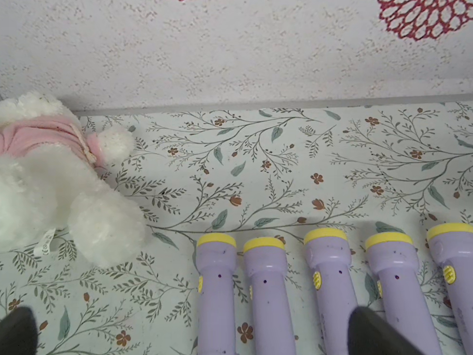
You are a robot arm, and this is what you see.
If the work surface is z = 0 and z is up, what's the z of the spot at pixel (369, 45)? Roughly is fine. around 0.08 metres
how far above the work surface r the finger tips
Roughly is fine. around 0.27 metres
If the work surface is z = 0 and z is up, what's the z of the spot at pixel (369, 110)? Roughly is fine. around 0.00 metres
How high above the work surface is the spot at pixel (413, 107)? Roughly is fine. around 0.00 metres
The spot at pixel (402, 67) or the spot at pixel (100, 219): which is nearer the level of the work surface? the spot at pixel (402, 67)
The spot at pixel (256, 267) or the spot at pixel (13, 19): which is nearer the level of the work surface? the spot at pixel (256, 267)
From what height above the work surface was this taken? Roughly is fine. around 0.37 metres
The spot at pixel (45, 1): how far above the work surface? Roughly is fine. around 0.17 metres
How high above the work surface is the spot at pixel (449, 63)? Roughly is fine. around 0.04 metres
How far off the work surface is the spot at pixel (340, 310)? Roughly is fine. around 0.03 metres
